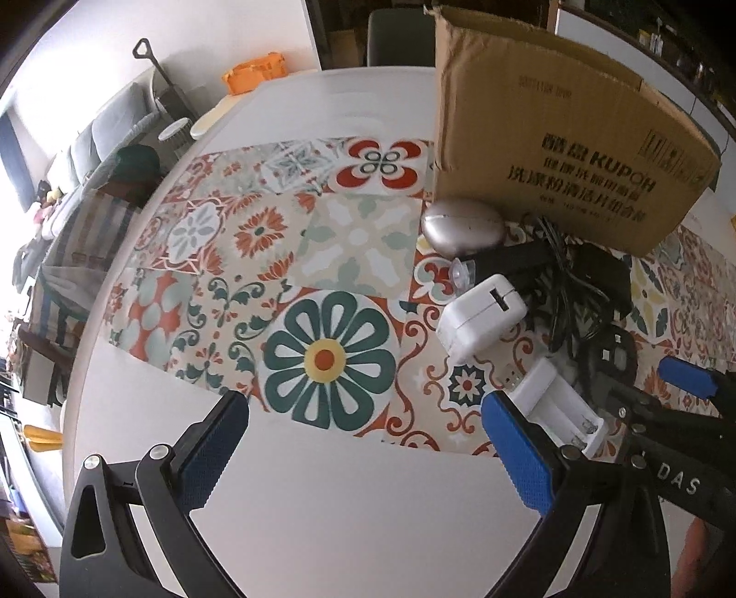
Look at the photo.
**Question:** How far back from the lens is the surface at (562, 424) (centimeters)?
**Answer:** It's roughly 13.6 cm from the lens.

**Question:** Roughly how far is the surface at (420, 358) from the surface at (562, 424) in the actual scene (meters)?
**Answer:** ~0.105 m

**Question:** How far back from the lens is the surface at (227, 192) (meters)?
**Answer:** It's 0.268 m away.

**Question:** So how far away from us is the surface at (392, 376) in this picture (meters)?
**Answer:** Approximately 0.171 m.

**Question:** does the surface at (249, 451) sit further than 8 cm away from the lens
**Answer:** Yep

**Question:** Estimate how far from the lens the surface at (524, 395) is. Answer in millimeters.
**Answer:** The camera is 139 mm from the surface at (524, 395).

